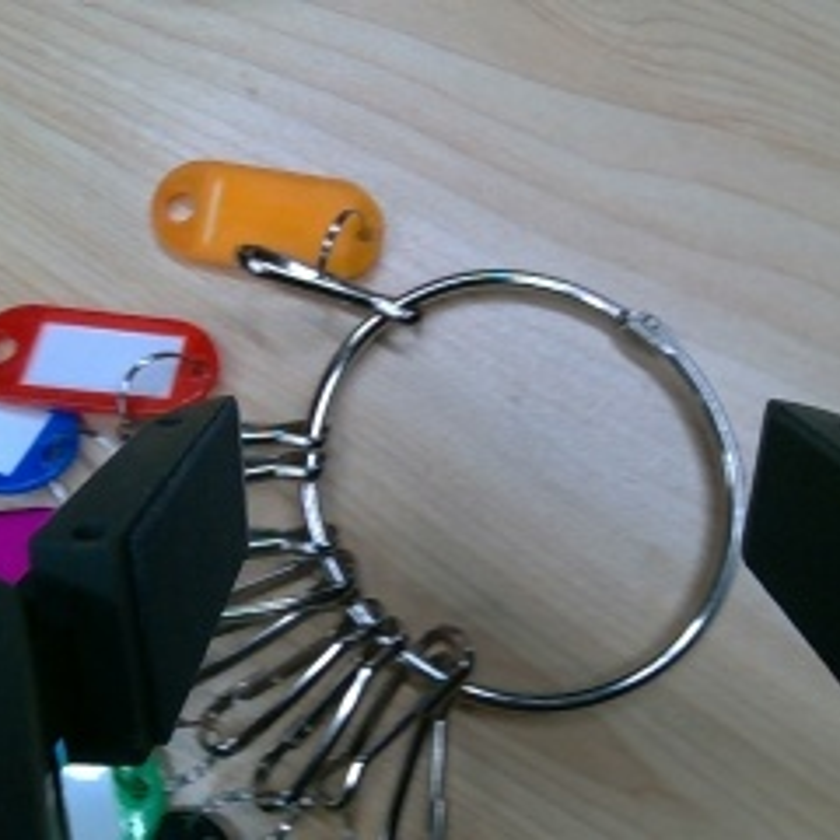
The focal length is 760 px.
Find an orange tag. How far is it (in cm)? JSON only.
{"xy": [229, 204], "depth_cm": 15.4}
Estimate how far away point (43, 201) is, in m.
0.157
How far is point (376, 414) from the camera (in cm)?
15.3
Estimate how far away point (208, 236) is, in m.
0.154
